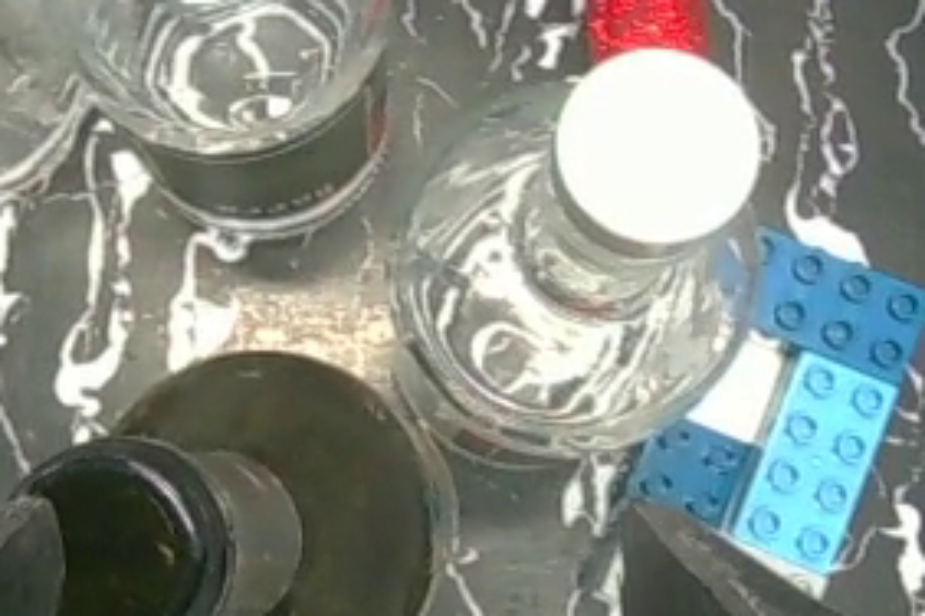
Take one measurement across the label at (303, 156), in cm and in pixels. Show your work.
Real span ≈ 6.7 cm
Endpoints: (178, 199), (383, 129)
Apparent span = √((383 − 178)² + (199 − 129)²) = 217 px
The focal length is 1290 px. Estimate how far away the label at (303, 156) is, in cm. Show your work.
Depth = focal length × real span ÷ apparent span = 1290 × 6.7 ÷ 217 = 39.8 cm
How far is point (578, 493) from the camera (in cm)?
44.1
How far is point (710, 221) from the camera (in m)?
0.206
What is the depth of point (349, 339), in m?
0.449
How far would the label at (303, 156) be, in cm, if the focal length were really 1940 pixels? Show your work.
Depth = focal length × real span ÷ apparent span = 1940 × 6.7 ÷ 217 = 59.9 cm
